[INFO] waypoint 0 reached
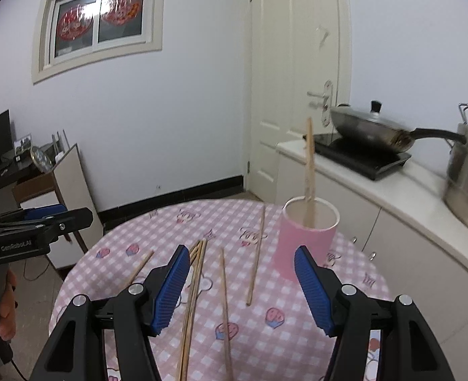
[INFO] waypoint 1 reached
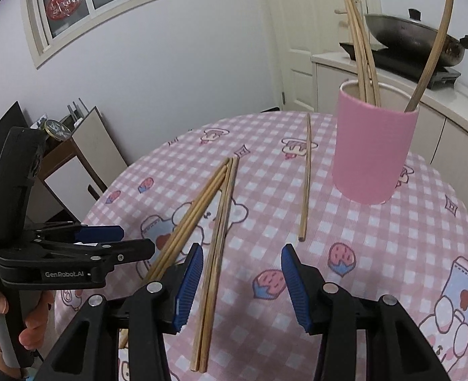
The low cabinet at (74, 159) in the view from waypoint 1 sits 76.1 cm from the camera.
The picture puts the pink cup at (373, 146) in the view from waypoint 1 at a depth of 14.3 cm.
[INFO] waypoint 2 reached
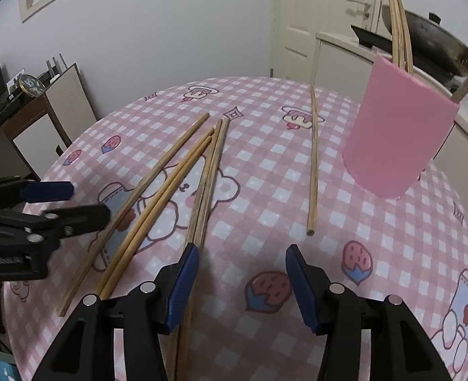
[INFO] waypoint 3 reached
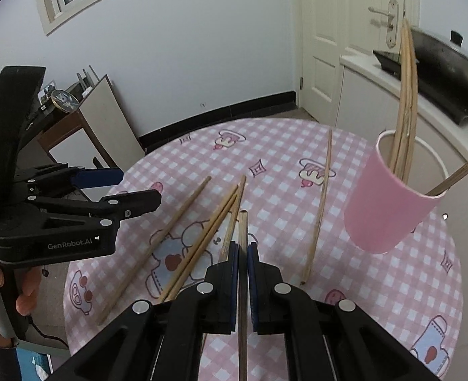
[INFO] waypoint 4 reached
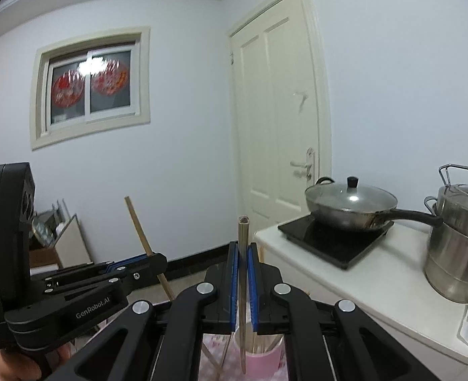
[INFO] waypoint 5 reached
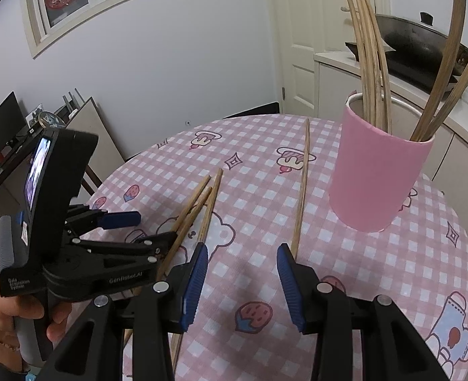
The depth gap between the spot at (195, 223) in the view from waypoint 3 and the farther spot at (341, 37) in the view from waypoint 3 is 56.2 cm.
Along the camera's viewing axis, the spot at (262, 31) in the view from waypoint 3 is 115.9 cm out.
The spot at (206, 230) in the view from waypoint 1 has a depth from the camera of 21.3 cm.
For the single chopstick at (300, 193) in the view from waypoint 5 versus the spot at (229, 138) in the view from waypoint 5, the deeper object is the spot at (229, 138) in the view from waypoint 5.
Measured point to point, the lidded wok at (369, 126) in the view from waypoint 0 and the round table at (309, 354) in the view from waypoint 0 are 53.8 cm apart.
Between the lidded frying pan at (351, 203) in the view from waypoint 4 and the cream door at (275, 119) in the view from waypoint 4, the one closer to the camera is the lidded frying pan.
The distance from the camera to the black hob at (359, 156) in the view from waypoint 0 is 49.1 cm.
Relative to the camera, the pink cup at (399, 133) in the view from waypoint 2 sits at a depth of 10.8 cm.
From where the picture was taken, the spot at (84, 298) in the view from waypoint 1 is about 17.5 cm away.
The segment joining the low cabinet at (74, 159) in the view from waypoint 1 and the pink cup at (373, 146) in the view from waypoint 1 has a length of 107.4 cm.
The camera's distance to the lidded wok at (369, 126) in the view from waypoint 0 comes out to 45.3 cm.
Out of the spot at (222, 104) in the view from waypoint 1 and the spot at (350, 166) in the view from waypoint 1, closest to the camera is the spot at (350, 166) in the view from waypoint 1.
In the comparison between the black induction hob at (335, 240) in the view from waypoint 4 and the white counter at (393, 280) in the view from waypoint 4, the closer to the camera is the white counter.
